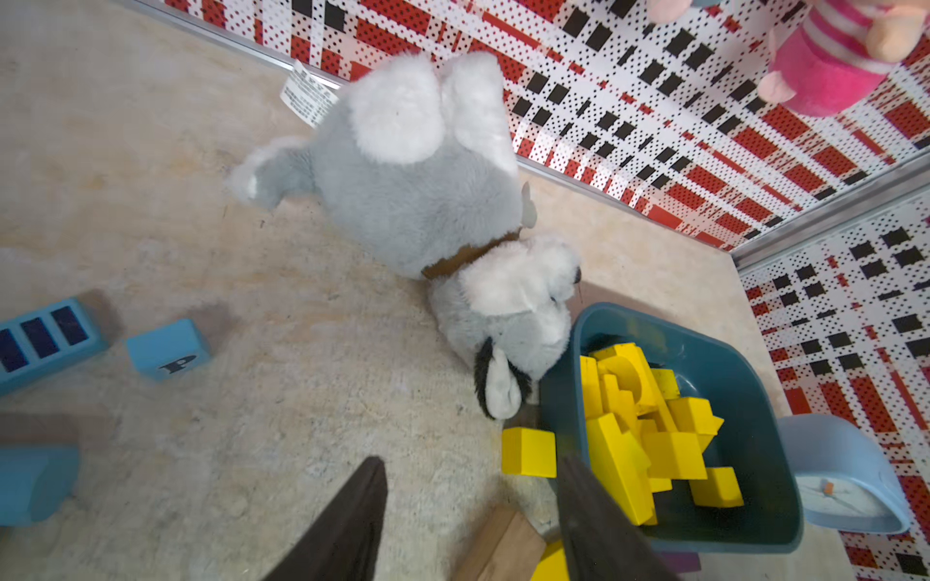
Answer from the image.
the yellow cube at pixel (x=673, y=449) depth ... 24.3 centimeters
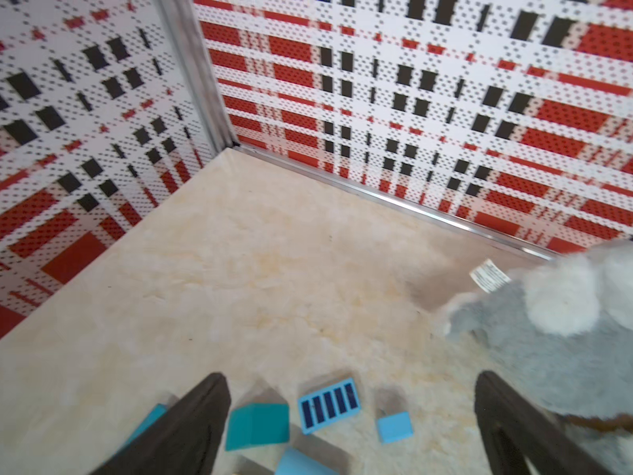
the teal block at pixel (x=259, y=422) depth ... 23.8 centimeters
